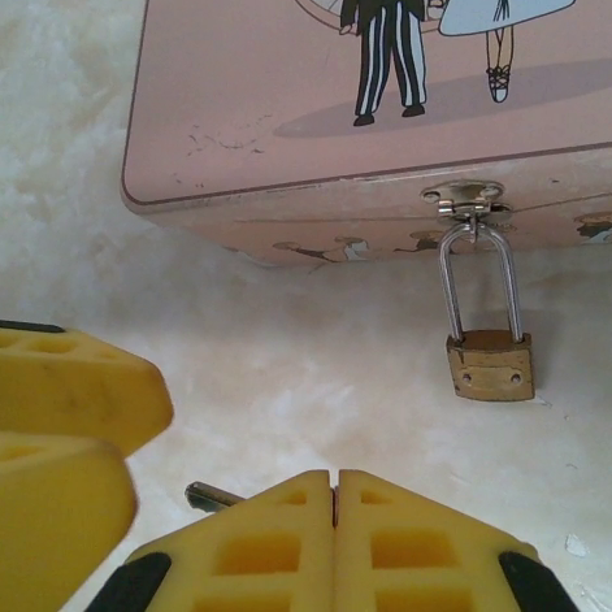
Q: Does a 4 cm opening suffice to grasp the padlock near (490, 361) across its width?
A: Yes.
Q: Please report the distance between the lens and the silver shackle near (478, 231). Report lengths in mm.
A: 163
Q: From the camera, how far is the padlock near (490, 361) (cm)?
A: 18.4
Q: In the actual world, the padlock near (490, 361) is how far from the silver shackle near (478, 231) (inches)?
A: 2.0
